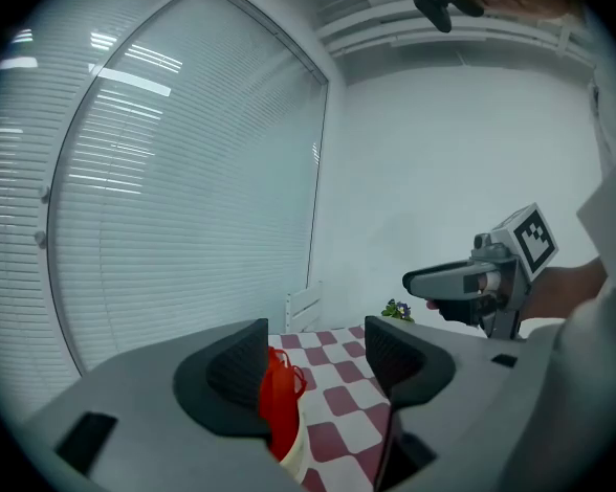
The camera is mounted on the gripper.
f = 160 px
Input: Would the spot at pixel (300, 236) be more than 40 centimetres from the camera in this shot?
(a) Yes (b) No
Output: (a) Yes
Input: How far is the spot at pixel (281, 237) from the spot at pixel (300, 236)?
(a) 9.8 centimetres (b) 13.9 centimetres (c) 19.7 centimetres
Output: (b) 13.9 centimetres
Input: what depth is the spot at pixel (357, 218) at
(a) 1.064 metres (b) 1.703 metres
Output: (a) 1.064 metres
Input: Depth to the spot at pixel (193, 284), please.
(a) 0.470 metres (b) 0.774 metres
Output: (a) 0.470 metres
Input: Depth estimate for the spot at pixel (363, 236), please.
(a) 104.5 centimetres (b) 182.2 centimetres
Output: (a) 104.5 centimetres
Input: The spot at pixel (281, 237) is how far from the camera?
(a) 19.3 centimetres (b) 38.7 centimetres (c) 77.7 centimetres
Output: (c) 77.7 centimetres
